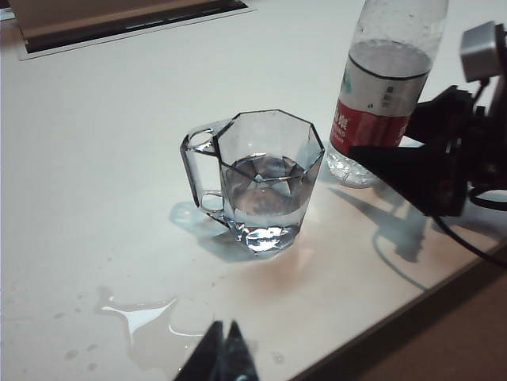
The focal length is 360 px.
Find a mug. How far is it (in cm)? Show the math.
Location: (268, 151)
Edge pixels: (241, 112), (280, 249)
Span in the image = √((280 − 241)² + (249 − 112)²) = 142 px
True span ≈ 12.2 cm
Distance = focal length × true span ÷ span in the image = 360 × 12.2 ÷ 142 = 30.9 cm
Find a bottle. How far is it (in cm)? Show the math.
Location: (397, 37)
Edge pixels: (343, 77), (417, 98)
Span in the image = √((417 − 343)² + (98 − 77)²) = 77 px
True span ≈ 6.5 cm
Distance = focal length × true span ÷ span in the image = 360 × 6.5 ÷ 77 = 30.4 cm
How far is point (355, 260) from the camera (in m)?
0.31
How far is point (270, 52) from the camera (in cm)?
55.2
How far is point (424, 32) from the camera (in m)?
0.28
